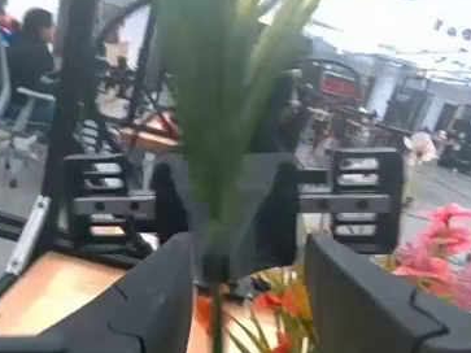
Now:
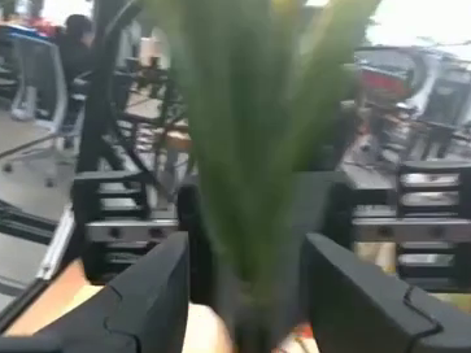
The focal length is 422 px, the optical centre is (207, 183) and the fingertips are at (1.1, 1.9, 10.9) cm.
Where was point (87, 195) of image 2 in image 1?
[73, 175]
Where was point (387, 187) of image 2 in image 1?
[327, 169]
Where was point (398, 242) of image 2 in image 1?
[333, 213]
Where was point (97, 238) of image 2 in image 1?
[84, 211]
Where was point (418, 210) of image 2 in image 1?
[350, 188]
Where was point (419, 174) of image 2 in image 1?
[351, 159]
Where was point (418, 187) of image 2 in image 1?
[350, 170]
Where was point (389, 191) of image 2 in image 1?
[328, 172]
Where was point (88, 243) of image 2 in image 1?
[74, 217]
